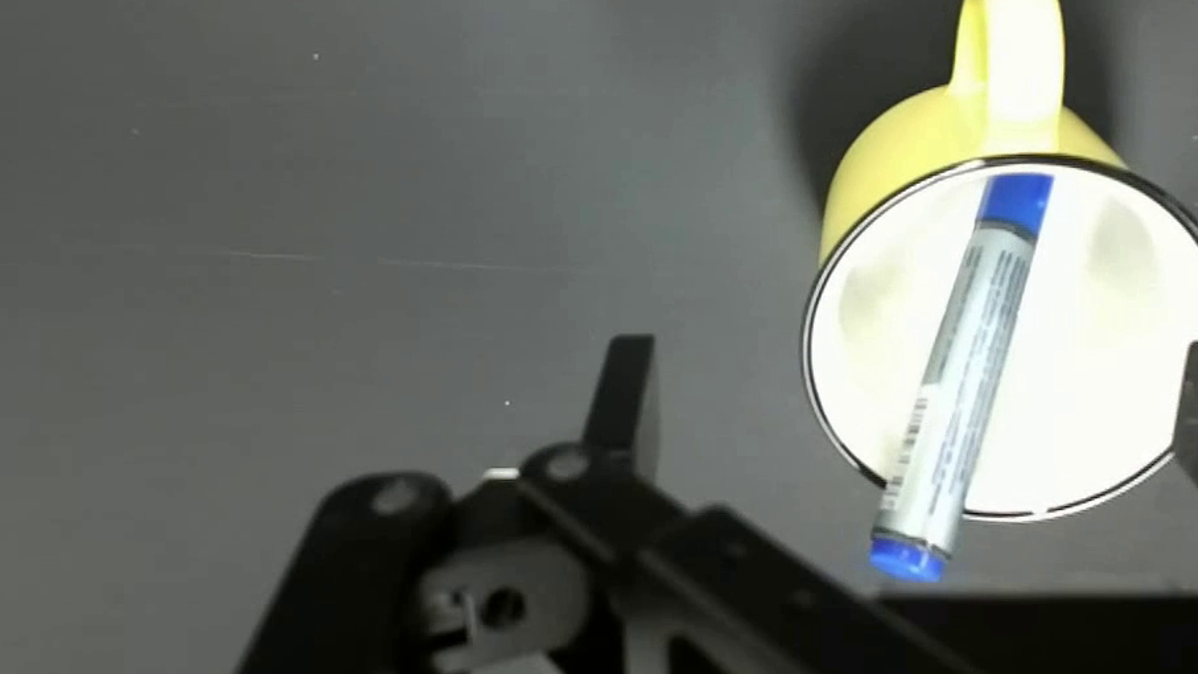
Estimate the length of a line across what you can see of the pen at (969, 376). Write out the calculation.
Actual size ≈ 1.6 cm
Opposite edges: (929, 364), (998, 385)
Apparent size = sqrt((998 - 929)^2 + (385 - 364)^2) = 72 px
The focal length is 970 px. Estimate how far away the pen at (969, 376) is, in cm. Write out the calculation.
Distance = focal length * actual size / apparent size = 970 * 1.6 / 72 = 21.6 cm
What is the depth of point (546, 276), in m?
0.327
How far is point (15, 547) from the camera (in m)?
0.406
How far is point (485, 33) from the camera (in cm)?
29.3
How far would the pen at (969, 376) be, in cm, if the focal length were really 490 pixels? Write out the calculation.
Distance = focal length * actual size / apparent size = 490 * 1.6 / 72 = 10.9 cm
